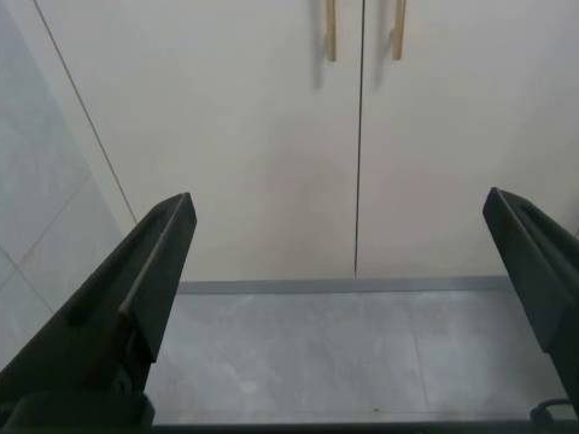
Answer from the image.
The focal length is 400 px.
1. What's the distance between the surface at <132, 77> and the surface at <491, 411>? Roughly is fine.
32 inches
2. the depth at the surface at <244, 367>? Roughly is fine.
33 inches
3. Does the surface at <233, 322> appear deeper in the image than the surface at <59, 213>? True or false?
true
